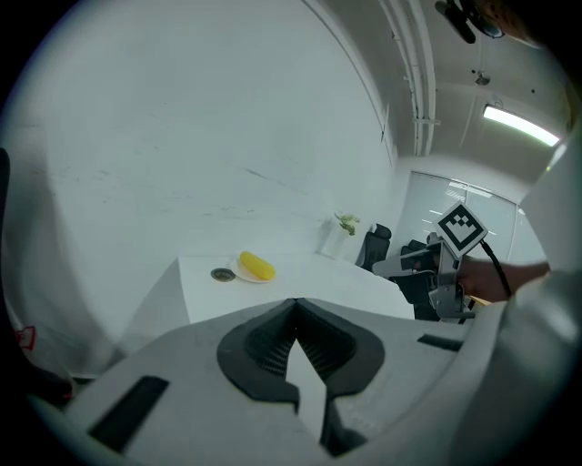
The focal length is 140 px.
Query: So how much further back is point <351, 240> than point <339, 206>, then, in cm? Leave out the unit.
Result: 40.5
Query: So how much further back is point <320, 142> than point <224, 178>, then, in cm? Leave out the unit.
Result: 22.3
Query: So how much further back is point <386, 223> than point <182, 238>, then, in cm? Leave out the unit.
Result: 190.3
Query: From this vantage point, how far off is point <389, 144>, in cm? Leave out the unit.
Result: 149.8
Query: Point <386, 223> is how far from point <339, 206>, in cm? Leave out the unit.
Result: 192.7
Query: How far is point <224, 178> from point <351, 240>, in cm? Leave out the unit.
Result: 127.3
